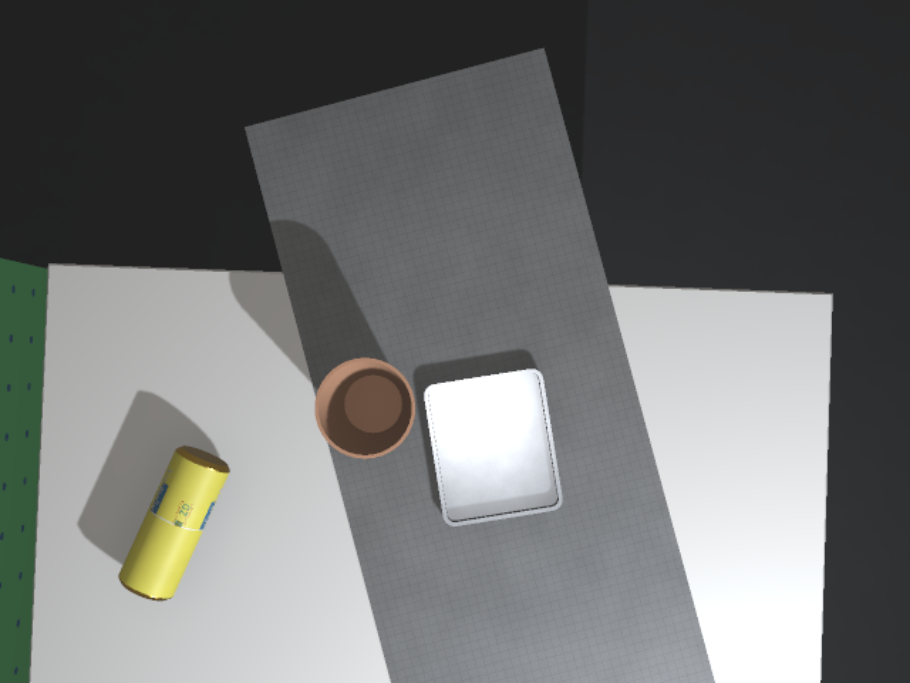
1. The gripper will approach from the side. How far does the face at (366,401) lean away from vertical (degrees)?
90°
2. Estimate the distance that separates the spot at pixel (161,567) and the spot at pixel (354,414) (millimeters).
220mm
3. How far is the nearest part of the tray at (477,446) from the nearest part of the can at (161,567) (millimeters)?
187mm
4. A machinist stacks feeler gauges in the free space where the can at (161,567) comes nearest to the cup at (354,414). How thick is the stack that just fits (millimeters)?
109mm
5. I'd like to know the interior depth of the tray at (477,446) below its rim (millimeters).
12mm
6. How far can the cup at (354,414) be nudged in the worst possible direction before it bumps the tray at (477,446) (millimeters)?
16mm
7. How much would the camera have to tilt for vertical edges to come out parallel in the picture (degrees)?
89°
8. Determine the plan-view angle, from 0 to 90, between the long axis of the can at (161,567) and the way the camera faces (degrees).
25°
